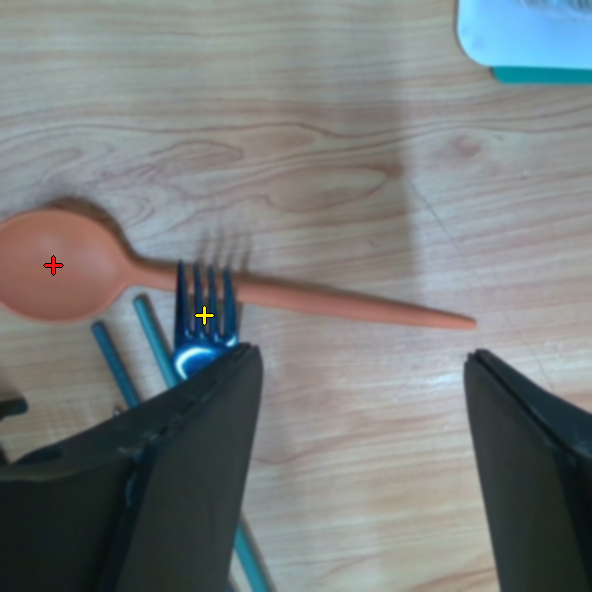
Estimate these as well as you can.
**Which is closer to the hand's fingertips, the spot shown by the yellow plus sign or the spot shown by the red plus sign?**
spot shown by the yellow plus sign

